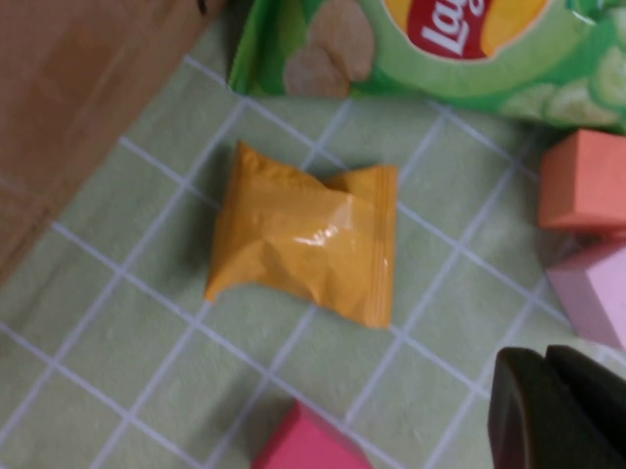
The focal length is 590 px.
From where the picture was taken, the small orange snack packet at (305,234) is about 245 mm away.
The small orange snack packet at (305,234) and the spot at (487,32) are 107 mm apart.
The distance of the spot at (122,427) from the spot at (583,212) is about 224 mm.
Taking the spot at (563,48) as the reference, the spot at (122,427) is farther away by 35 mm.
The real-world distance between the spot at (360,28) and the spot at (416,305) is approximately 127 mm.
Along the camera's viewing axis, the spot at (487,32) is 233 mm out.
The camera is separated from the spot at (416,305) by 281 mm.
